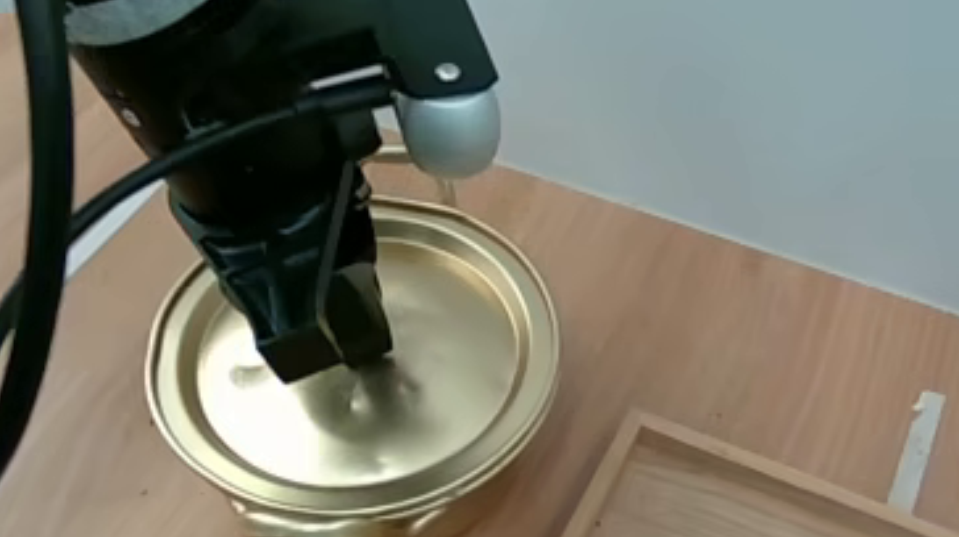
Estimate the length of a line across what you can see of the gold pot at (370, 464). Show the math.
Actual span: about 16.1 cm
Edge pixels: (183, 457), (554, 313)
Span in the image = sqrt((554 - 183)^2 + (457 - 313)^2) = 398 px
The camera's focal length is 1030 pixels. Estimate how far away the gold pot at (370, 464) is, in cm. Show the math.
Distance = focal length * actual span / span in the image = 1030 * 16.1 / 398 = 41.7 cm
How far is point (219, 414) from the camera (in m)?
0.413
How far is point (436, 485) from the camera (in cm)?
39.2
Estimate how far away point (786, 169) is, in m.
0.522
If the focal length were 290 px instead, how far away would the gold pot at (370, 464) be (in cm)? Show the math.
Distance = focal length * actual span / span in the image = 290 * 16.1 / 398 = 11.7 cm
